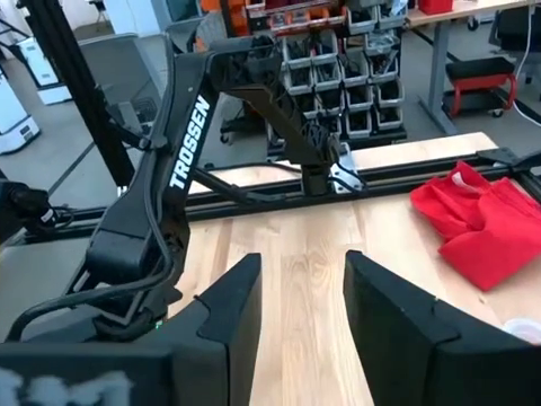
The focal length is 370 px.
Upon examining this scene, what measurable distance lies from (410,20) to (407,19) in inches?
0.87

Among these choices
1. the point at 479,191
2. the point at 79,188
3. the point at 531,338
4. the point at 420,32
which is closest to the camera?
the point at 531,338

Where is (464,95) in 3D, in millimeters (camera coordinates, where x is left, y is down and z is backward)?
(-1400, -775, -2634)

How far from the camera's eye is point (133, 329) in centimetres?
27.4

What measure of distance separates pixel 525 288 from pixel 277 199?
42.0 centimetres

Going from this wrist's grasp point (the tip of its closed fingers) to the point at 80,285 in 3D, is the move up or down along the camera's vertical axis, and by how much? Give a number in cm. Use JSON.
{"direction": "down", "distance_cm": 5.0}

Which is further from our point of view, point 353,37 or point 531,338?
point 353,37

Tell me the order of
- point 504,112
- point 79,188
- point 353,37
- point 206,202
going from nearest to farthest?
1. point 206,202
2. point 353,37
3. point 504,112
4. point 79,188

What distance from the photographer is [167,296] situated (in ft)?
1.024

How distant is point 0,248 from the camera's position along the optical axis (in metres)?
2.354

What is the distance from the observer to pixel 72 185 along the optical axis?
2925mm

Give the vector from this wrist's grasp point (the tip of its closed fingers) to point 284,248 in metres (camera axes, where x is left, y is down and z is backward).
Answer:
(-0.015, 0.061, -0.530)

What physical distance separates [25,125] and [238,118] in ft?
7.994

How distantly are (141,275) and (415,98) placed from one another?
311.2 centimetres

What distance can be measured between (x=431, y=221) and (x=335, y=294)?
0.677ft

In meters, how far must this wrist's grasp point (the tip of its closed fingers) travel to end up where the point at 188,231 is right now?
0.245

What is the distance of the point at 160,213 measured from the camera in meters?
0.305

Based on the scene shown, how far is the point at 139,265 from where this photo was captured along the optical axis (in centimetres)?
28.3

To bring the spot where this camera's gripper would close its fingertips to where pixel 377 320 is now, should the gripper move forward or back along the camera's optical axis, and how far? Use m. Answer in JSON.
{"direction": "back", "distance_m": 0.030}

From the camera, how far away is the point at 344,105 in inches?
90.73

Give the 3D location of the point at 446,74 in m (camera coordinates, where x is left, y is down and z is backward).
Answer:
(-1.231, -0.893, -2.552)

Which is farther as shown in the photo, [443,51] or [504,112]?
[504,112]

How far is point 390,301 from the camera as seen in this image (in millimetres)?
73

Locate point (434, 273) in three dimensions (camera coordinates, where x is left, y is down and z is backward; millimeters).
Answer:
(-243, 105, -542)

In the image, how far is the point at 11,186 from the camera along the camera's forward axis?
68.5cm

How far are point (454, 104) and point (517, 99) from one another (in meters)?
0.559

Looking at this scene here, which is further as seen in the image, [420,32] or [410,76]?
[420,32]
